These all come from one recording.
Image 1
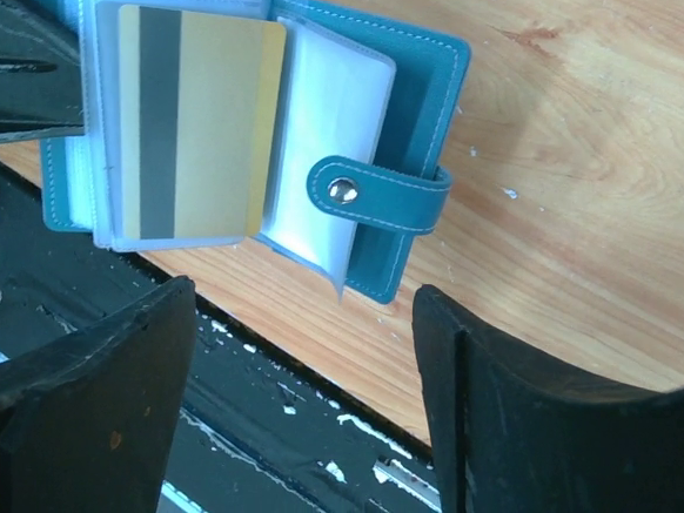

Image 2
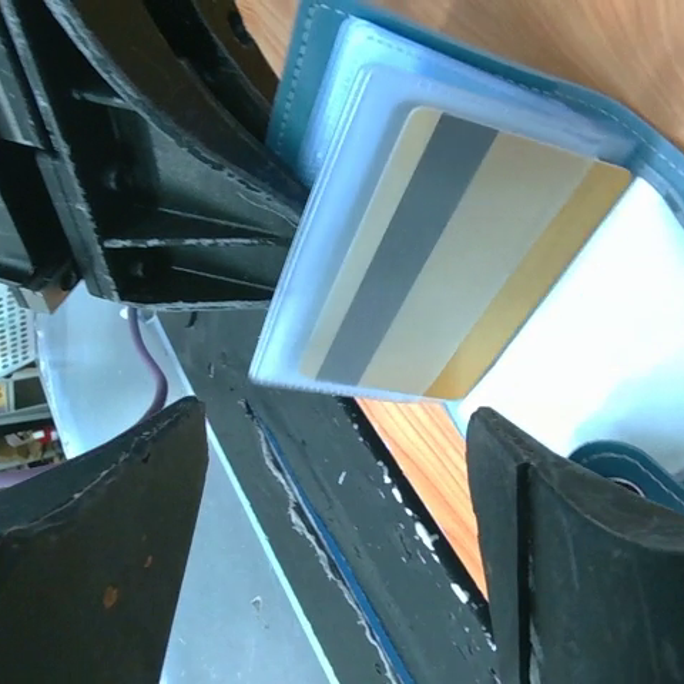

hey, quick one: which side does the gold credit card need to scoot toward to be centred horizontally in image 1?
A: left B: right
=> B: right
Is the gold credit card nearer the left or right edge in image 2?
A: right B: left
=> A: right
